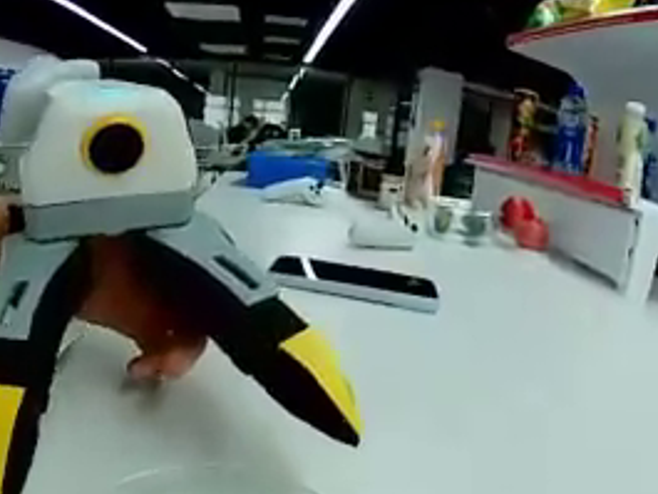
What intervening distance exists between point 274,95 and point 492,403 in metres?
6.51

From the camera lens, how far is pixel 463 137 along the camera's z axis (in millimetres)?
6216

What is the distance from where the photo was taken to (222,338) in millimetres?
204

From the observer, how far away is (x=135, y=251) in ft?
0.73

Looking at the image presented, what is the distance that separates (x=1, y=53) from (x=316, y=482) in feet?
22.50

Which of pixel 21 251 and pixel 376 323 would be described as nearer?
pixel 21 251

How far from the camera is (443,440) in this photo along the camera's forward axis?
9.85 inches

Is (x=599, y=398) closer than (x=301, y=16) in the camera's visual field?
Yes

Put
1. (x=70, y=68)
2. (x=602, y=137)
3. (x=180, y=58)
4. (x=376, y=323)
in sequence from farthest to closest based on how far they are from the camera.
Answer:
(x=180, y=58) → (x=602, y=137) → (x=376, y=323) → (x=70, y=68)

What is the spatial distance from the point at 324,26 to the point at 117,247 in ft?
20.61

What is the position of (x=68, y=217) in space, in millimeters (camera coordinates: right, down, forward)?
(-104, -16, 196)

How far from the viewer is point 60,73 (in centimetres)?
20.1

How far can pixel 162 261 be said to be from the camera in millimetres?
217

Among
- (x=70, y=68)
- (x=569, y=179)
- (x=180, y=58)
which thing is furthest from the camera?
(x=180, y=58)

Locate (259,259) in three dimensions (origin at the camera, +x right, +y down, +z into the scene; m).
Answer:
(-0.073, 0.013, 0.554)

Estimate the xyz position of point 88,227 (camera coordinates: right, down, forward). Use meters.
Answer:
(-0.098, -0.012, 0.203)

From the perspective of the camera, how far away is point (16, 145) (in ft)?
0.63

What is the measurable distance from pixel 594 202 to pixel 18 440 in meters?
0.96

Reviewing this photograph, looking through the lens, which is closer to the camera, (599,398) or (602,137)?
(599,398)

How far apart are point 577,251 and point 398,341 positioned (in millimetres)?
700

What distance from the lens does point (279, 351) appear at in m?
0.19

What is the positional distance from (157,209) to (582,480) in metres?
0.24

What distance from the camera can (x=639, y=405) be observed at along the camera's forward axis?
344mm
